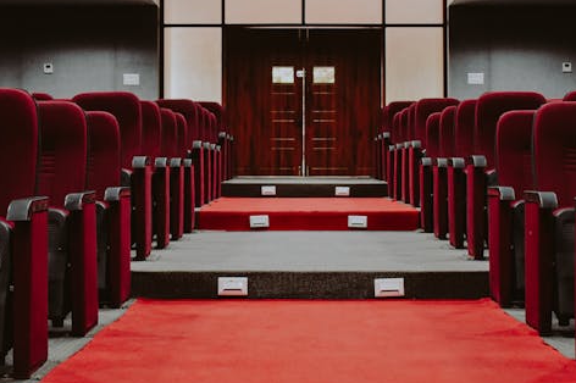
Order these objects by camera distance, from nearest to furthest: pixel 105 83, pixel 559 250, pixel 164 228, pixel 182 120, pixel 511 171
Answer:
pixel 559 250, pixel 511 171, pixel 164 228, pixel 182 120, pixel 105 83

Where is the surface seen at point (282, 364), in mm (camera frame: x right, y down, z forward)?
(-16, 516, 2363)

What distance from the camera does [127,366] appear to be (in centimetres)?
235

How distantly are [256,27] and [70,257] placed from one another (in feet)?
26.2

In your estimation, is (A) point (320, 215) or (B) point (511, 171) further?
(A) point (320, 215)

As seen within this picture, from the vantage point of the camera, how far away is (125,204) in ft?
10.6

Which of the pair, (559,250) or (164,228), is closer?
(559,250)

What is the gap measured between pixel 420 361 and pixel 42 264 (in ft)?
3.82

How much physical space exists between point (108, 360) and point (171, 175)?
2.22m

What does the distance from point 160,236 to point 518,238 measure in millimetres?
1934

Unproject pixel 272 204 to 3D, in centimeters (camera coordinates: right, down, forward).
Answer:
(-12, 10, 620)

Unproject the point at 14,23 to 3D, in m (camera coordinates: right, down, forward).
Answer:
(-3.59, -2.20, 10.19)

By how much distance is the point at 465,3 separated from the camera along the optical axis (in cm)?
985

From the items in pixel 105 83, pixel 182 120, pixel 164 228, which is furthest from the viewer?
pixel 105 83

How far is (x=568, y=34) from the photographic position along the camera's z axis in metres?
10.1

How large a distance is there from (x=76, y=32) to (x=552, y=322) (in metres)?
8.66

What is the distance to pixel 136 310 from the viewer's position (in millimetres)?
3198

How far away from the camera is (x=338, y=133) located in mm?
10476

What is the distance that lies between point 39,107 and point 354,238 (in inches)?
97.5

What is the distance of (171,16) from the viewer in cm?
1033

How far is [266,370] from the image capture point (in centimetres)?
229

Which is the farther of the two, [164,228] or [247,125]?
[247,125]

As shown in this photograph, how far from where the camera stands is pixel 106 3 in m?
9.85
